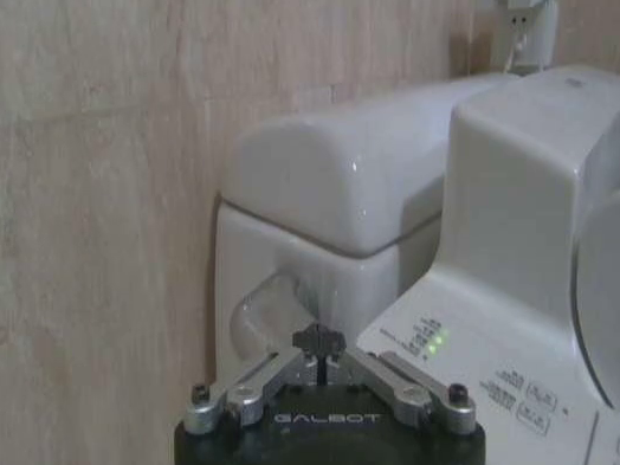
Report the depth value at the panel @ [511, 387].
177 millimeters
From where this photo was taken, how far away is the point at [379, 298]?
254 millimeters
Which object lies further away from the lens, the point at [26, 245] or the point at [159, 446]?
The point at [159, 446]
Camera distance of the point at [69, 328]?
284 millimeters
Using depth, how far is the point at [376, 107] from the point at [159, 446]?
298 millimeters
does the point at [247, 284] sit further than 200 millimeters away from the lens
(Y/N)
Y
